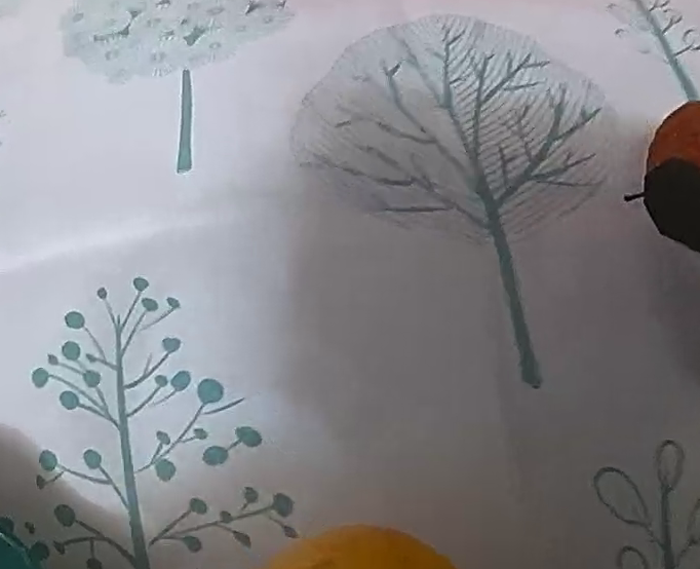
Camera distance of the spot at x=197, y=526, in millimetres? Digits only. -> 137
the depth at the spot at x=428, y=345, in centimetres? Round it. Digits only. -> 15
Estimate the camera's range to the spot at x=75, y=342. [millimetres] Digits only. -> 156
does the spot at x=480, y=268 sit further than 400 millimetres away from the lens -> No
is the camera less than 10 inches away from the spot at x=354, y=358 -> Yes
